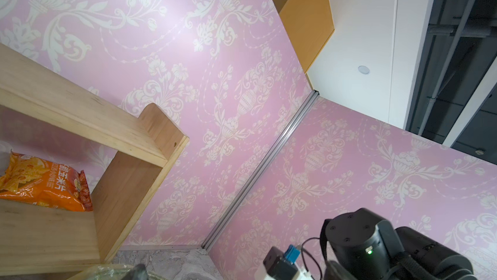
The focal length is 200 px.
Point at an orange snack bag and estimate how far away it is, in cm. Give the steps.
Pixel: (41, 182)
Edges: (39, 205), (47, 160)
Apparent size = sqrt((47 - 39)**2 + (205 - 160)**2) = 46 px
True size ~ 8.8 cm
Distance from the camera = focal length * true size / apparent size = 200 * 8.8 / 46 = 38.3 cm
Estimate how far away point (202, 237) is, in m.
1.041
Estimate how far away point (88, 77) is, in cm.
44.4
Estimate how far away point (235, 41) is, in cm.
62.0
